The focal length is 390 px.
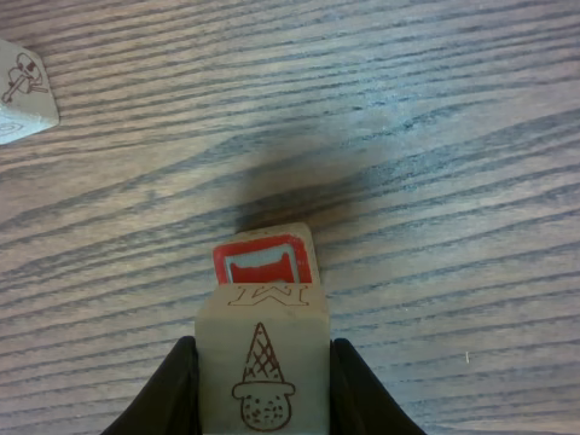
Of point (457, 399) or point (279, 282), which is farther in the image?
point (457, 399)

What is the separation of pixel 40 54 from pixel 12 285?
0.323ft

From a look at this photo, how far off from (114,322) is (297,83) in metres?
0.122

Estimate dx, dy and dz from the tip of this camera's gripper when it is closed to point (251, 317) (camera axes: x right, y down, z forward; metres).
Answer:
(-0.005, -0.013, -0.009)

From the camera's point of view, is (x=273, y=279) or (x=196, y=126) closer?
(x=273, y=279)

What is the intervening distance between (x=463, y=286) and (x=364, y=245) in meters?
0.039

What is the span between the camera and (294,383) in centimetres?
8.6

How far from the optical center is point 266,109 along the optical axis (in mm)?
147

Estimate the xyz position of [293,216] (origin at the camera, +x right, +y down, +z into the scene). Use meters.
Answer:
(0.001, 0.000, 0.150)

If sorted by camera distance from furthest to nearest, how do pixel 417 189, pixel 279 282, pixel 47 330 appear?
1. pixel 47 330
2. pixel 417 189
3. pixel 279 282

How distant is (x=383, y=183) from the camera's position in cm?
14.5

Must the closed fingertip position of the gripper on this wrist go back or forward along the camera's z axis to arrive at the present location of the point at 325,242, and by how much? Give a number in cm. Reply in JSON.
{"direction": "forward", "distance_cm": 5.5}

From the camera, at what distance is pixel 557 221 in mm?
140

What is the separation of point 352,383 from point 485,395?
0.103 metres

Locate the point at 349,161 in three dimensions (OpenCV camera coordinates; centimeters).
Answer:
(2.2, -2.1, 14.6)

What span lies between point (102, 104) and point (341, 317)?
0.126 meters

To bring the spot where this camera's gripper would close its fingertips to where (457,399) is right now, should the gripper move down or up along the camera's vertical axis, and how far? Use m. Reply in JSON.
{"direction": "down", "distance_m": 0.035}

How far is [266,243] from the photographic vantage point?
0.397ft

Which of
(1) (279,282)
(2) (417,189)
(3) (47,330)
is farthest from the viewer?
(3) (47,330)

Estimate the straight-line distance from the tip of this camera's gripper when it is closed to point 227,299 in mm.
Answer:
19

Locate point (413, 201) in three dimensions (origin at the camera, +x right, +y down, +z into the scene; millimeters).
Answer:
(45, -6, 144)

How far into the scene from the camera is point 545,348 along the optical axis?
0.145m

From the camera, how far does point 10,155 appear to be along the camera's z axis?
6.30 inches

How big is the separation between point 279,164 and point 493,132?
77mm

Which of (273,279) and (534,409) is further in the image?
(534,409)

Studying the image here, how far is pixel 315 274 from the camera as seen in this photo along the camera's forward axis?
129 mm

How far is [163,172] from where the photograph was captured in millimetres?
154
